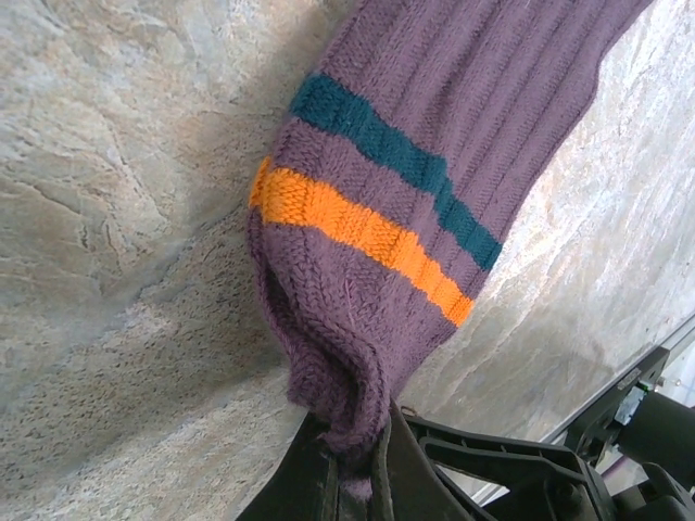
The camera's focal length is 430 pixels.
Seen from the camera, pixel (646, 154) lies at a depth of 0.22 m.
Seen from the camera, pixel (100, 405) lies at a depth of 0.08 m.
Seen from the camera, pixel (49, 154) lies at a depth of 0.06 m.
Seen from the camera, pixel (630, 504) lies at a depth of 0.14 m.
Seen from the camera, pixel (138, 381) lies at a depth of 0.09 m.
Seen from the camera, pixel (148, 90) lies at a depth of 0.07 m.
